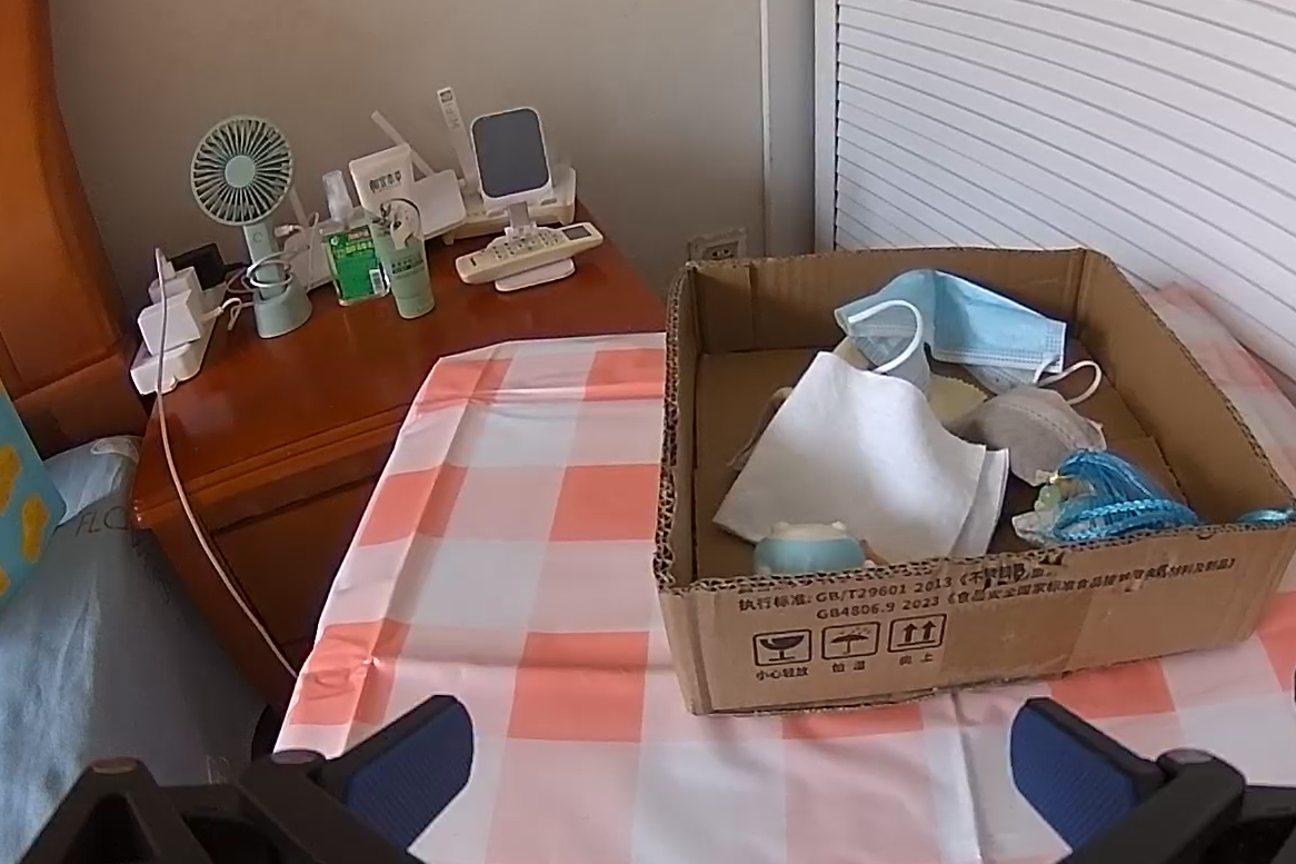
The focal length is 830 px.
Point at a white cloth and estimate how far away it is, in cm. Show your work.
Pixel: (853, 450)
Edge pixels: (760, 437), (996, 519)
Span in the image = √((996 − 760)² + (519 − 437)²) = 250 px
Real span ≈ 11.1 cm
Distance = focal length × real span ÷ span in the image = 830 × 11.1 ÷ 250 = 36.9 cm
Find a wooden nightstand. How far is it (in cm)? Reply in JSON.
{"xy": [285, 430], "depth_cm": 57.6}
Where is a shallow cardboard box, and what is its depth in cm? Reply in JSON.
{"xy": [871, 636], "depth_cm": 28.8}
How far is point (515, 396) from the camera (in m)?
0.486
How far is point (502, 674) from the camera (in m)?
0.338
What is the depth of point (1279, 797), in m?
0.078
